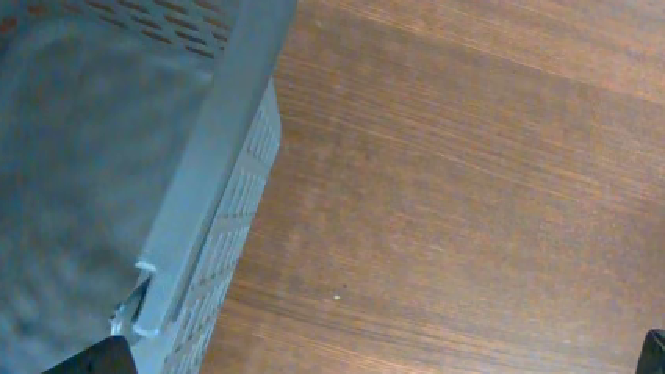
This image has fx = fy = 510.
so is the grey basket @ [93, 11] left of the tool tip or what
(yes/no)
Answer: Yes
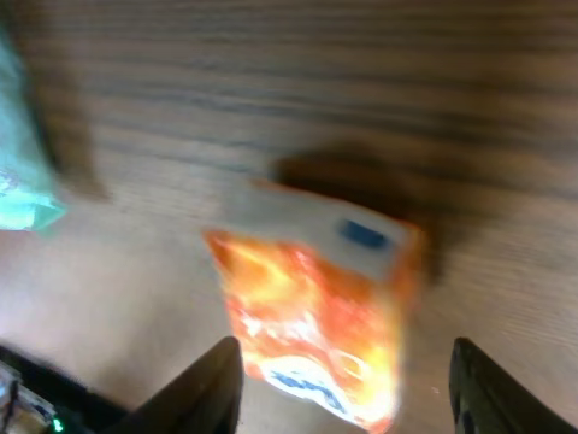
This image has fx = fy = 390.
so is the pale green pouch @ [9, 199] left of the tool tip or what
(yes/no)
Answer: Yes
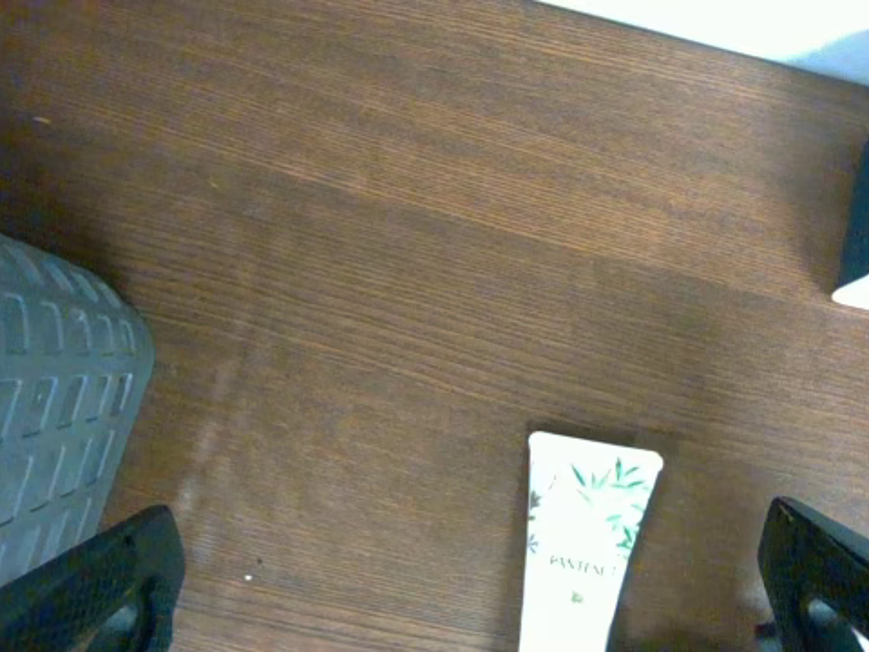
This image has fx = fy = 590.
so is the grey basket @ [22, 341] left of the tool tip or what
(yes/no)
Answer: Yes
